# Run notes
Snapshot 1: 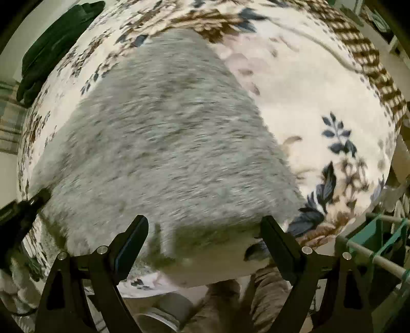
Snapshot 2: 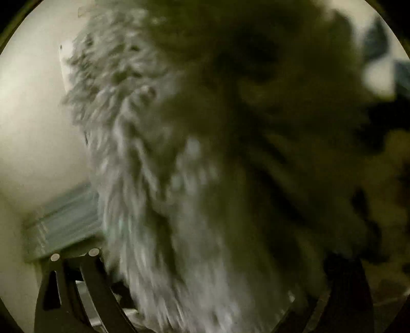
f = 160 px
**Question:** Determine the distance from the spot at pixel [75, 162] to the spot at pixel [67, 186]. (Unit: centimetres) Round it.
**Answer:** approx. 39 centimeters

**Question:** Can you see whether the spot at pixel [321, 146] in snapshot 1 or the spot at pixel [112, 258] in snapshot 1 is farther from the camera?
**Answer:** the spot at pixel [321, 146] in snapshot 1

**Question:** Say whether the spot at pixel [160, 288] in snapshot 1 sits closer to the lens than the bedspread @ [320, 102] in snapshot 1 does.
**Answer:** nope

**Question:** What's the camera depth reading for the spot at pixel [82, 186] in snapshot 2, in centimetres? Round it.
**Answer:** approx. 162 centimeters

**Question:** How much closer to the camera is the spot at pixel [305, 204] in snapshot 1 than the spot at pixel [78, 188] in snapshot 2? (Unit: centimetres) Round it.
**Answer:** 142 centimeters

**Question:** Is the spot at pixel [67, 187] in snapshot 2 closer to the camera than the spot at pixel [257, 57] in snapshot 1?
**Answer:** nope

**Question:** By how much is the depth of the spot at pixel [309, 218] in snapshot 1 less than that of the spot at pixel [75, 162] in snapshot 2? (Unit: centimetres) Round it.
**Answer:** 125 centimeters

